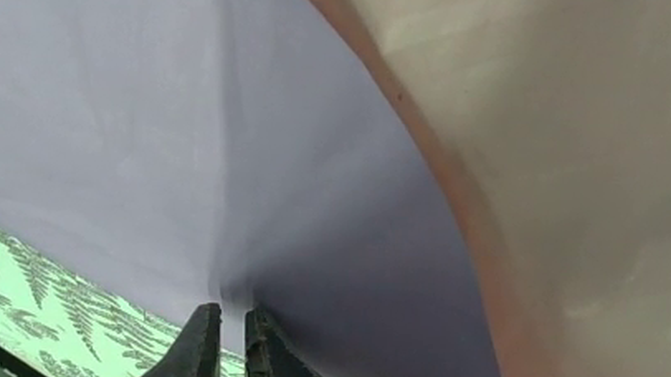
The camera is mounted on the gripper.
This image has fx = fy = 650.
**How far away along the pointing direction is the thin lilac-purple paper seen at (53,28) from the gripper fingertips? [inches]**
1.0

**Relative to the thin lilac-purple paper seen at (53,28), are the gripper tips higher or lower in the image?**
lower

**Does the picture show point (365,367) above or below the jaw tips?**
below

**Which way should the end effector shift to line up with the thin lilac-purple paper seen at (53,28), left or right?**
left

